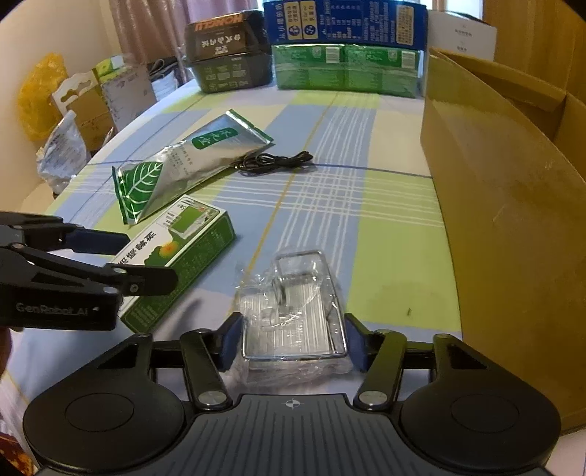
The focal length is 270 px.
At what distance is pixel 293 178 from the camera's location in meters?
0.278

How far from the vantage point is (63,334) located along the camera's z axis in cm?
17.8

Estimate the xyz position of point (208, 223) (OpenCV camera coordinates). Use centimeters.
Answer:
(-6.2, -2.4, 20.0)

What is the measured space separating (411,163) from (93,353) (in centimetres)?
36.4

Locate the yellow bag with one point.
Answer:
(35, 95)

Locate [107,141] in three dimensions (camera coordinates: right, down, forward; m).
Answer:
(-0.799, -0.493, 0.924)

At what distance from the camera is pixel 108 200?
0.993 feet

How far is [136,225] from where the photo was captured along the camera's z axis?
26.1 centimetres

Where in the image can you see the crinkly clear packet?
(293,311)

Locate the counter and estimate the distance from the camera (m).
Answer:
(399, 238), 0.213 m

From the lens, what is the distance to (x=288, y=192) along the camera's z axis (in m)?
0.265

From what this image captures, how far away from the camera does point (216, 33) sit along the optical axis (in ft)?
1.278

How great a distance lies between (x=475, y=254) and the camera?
144 mm

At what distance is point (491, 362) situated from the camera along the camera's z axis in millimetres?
62

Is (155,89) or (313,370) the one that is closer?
(313,370)

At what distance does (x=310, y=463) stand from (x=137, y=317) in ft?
0.549

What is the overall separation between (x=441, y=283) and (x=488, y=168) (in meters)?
0.092

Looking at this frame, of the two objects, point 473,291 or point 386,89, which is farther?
point 386,89

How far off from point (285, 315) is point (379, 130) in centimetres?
29.4

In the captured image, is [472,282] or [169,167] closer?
[472,282]
